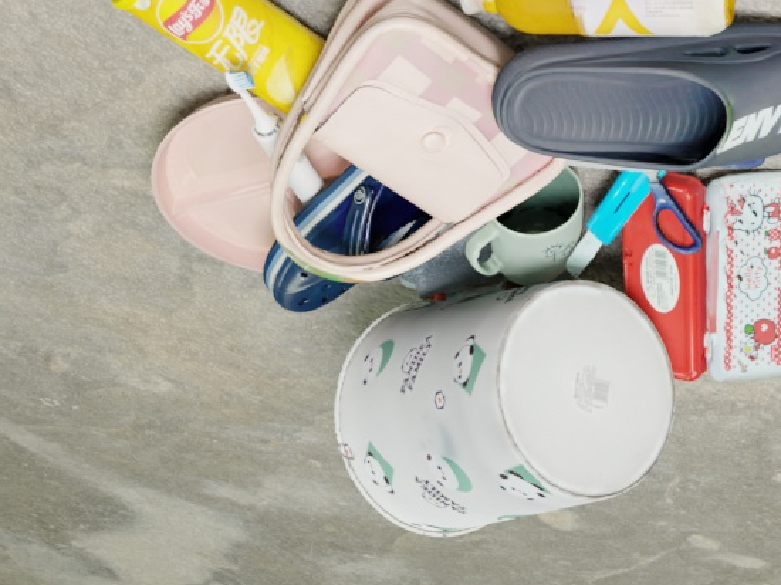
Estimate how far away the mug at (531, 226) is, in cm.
115.3
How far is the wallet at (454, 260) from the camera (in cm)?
124.9
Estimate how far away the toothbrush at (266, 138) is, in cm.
105.7
